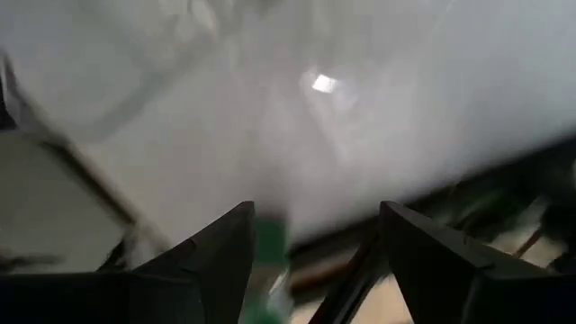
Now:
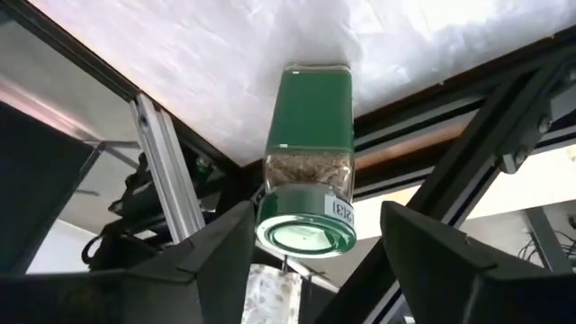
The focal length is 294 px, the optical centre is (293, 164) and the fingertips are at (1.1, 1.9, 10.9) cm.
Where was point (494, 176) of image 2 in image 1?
[372, 283]
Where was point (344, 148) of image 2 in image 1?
[283, 264]
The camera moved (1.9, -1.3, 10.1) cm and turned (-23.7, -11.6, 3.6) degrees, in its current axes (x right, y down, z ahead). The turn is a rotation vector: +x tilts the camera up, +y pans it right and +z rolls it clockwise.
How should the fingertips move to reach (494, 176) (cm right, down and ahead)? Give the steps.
Same point in image 1: (372, 283)
Lens distortion: small
Without the rotation = (372, 283) rotated by (23.7, 11.6, -3.6) degrees = (436, 152)
Disparity in x = 436 - 494 = -58 px
Pixels from centre = 436 - 293 = 143 px
Depth = (focal length * move right - pixels from centre * move ahead) / disparity = (294 * 1.9 - 143 * 10.1) / (-58) = (558.6 - 1444.3) / (-58) = -885.7 / (-58) = 15.3 cm
Right of the camera = (x - centre x) * depth / focal length = (494 - 293) * 15.3 / 294 = 10.5 cm
Down from the camera = (y - centre y) * depth / focal length = (176 - 164) * 15.3 / 294 = 0.6 cm
From the fingertips = (right, down, depth) - fingertips = (10.5, 0.6, 15.3) - (1.1, 1.9, 10.9) = (9.4, -1.3, 4.4) cm
Would closing now pinch that exact spot? no
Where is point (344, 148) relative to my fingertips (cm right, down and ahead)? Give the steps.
Same point in image 1: (283, 264)
Lens distortion: small, but the point shifts too little to triangulate reliably
Estimated depth ~ 13.4 cm
Right of the camera = (x - centre x) * depth / focal length = (344 - 293) * 13.4 / 294 = 2.3 cm
Down from the camera = (y - centre y) * depth / focal length = (148 - 164) * 13.4 / 294 = -0.7 cm
From the fingertips = (right, down, depth) - fingertips = (2.3, -0.7, 13.4) - (1.1, 1.9, 10.9) = (1.2, -2.6, 2.5) cm
Would closing now pinch that exact spot? no
